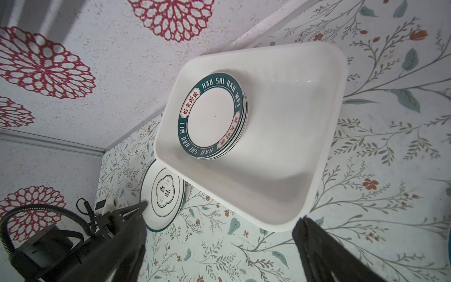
Q1. What lateral offset separates the top plate at (210, 116) from the gripper's fingertips in centimetres? Reply in plain English.
A1. That's 3.2 cm to the left.

Q2. In the direction the gripper is pointing, how far off is the top plate at (210, 116) in centimetres? Reply in plain English.
A2. Something like 26.8 cm.

